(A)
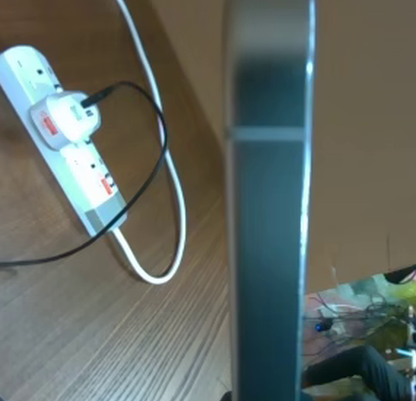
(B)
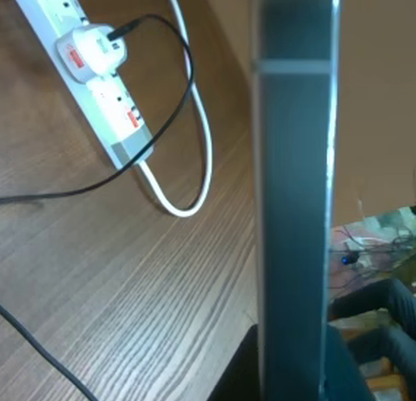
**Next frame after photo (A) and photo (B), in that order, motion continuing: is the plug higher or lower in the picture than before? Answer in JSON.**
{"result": "higher"}

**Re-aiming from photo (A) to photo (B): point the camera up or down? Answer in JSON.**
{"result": "down"}

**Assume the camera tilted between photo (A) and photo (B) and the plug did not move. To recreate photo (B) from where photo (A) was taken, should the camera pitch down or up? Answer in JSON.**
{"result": "down"}

